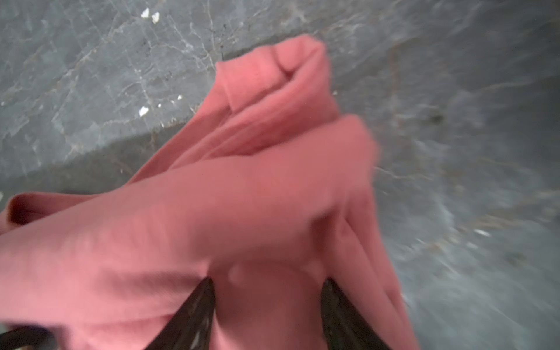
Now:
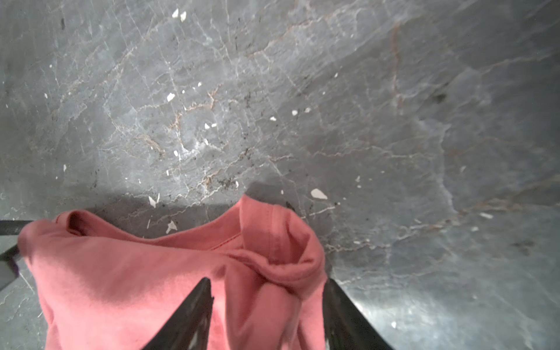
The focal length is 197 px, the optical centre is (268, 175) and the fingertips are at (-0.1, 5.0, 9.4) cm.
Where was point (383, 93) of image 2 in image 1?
[383, 113]
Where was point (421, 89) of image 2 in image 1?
[420, 110]
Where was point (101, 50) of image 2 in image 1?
[47, 51]
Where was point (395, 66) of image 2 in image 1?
[394, 86]
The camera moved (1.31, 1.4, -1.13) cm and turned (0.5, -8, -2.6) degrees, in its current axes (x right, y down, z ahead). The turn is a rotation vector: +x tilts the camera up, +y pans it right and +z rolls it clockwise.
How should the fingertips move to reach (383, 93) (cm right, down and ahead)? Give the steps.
Same point in image 1: (383, 113)
Lens distortion: small
With the camera's turn undone = (383, 113) rotated by (-0.5, 8, 2.6) degrees = (426, 115)
Disparity in x = 426 - 383 = 43 px
Pixels from centre = 426 - 268 = 158 px
Depth = (focal length * move right - pixels from centre * move ahead) / disparity = (197 * 1.31 - 158 * (-1.13)) / 43 = (258.07 - (-178.54)) / 43 = 436.61 / 43 = 10.2 cm
Right of the camera ≈ 6.0 cm
Down from the camera ≈ -4.0 cm
From the fingertips = (right, down, depth) - fingertips = (6.0, -4.0, 10.2) - (-0.1, 5.0, 9.4) = (6.1, -9.0, 0.8) cm
Between the fingers? no
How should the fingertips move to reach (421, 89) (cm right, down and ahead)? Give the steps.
Same point in image 1: (420, 110)
Lens distortion: small
With the camera's turn undone = (420, 110) rotated by (-0.5, 8, 2.6) degrees = (472, 112)
Disparity in x = 472 - 421 = 51 px
Pixels from centre = 472 - 268 = 204 px
Depth = (focal length * move right - pixels from centre * move ahead) / disparity = (197 * 1.31 - 204 * (-1.13)) / 51 = (258.07 - (-230.52)) / 51 = 488.59 / 51 = 9.6 cm
Right of the camera ≈ 7.5 cm
Down from the camera ≈ -3.9 cm
From the fingertips = (right, down, depth) - fingertips = (7.5, -3.9, 9.6) - (-0.1, 5.0, 9.4) = (7.6, -8.9, 0.2) cm
Between the fingers? no
